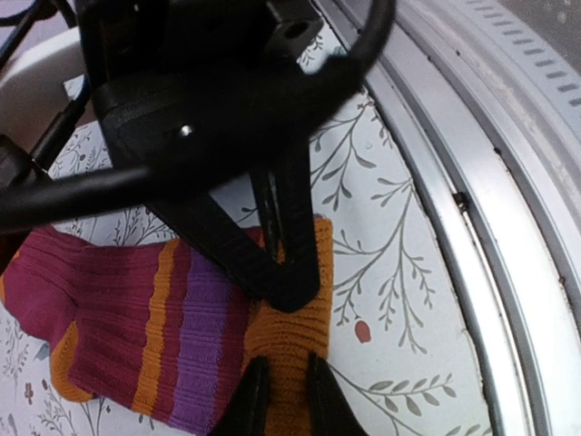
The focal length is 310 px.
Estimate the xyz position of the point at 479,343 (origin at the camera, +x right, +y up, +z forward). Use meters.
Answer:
(0.068, -0.046, 0.088)

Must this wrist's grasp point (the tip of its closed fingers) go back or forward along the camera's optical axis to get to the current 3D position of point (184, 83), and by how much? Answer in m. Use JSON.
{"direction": "back", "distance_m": 0.018}

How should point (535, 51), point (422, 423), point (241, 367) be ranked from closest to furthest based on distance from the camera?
point (422, 423), point (241, 367), point (535, 51)

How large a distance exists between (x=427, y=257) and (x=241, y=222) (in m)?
0.083

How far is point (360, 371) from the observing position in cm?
9.9

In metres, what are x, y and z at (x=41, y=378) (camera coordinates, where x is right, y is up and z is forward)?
(-0.171, -0.114, 0.146)

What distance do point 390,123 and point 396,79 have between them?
3.4cm

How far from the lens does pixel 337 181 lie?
13.6 centimetres

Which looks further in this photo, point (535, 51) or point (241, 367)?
point (535, 51)

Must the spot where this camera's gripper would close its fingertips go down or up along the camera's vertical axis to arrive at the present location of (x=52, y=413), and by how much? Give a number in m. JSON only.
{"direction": "down", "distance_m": 0.079}

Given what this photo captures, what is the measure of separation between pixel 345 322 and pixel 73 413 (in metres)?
0.170

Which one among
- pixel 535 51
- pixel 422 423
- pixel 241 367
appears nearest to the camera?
pixel 422 423

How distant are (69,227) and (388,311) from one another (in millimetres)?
225

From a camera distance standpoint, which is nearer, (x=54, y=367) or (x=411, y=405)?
(x=411, y=405)

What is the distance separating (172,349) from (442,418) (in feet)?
0.357

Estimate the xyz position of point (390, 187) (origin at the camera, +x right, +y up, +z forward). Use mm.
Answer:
(44, 11, 126)

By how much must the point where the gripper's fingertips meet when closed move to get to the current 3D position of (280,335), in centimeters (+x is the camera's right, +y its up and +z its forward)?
(-0.3, 1.2, 0.2)

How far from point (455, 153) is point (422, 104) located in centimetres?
3.3

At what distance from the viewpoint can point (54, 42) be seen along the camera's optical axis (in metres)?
0.062

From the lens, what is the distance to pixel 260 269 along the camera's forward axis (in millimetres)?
91

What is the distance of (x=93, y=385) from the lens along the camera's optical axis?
0.116m

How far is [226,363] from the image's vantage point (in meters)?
0.108

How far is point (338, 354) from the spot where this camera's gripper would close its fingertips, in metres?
0.021

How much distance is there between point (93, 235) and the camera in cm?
18.1

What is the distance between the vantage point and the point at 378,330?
0.104m

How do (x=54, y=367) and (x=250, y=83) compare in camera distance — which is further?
(x=54, y=367)

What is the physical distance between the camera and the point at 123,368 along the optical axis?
0.118 meters
